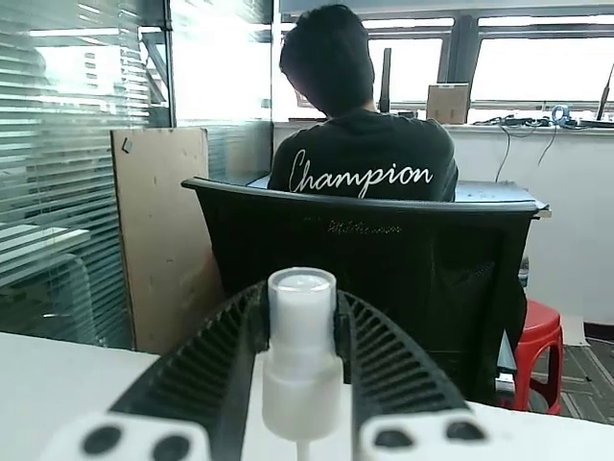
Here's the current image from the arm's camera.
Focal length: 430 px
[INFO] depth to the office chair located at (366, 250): 59.9 cm
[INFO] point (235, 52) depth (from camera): 170.6 cm
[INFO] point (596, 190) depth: 194.0 cm
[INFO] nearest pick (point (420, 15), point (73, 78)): Point (73, 78)
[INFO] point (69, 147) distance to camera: 104.4 cm
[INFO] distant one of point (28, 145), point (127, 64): Point (127, 64)
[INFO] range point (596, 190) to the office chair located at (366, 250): 179.9 cm
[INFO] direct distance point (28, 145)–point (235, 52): 97.1 cm
